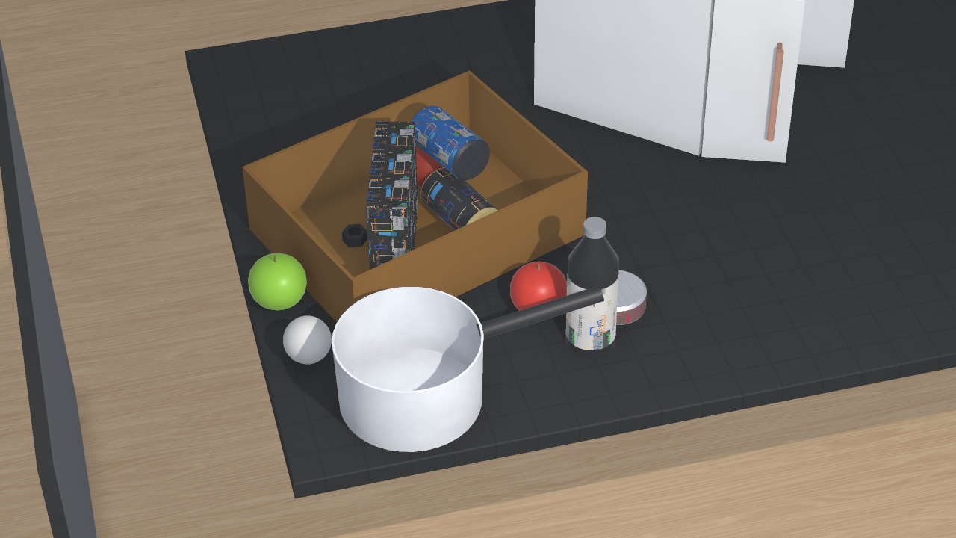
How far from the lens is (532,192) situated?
2.981 m

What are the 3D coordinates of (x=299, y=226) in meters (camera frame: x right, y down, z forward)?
(-0.250, -0.059, 2.753)

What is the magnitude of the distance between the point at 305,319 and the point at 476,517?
912mm

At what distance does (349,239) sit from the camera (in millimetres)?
2882

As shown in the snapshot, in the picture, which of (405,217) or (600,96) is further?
(600,96)

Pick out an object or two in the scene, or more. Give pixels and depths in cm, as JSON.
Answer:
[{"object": "box", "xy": [392, 193], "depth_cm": 273.2}, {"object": "bottle", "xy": [588, 273], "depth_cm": 262.0}]

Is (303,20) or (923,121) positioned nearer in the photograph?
(923,121)

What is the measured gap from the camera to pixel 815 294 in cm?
281.1

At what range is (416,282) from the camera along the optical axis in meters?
2.746

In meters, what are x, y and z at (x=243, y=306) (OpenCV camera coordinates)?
(-0.466, 0.075, 3.898)

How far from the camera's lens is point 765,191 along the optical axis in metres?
2.981

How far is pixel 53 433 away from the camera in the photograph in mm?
2561

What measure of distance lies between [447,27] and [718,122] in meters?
0.553

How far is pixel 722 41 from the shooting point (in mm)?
2891

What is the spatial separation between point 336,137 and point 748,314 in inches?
26.08

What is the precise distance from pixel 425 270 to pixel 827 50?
2.814 ft

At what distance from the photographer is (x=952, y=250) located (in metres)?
2.878

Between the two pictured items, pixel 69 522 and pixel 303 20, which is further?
pixel 303 20
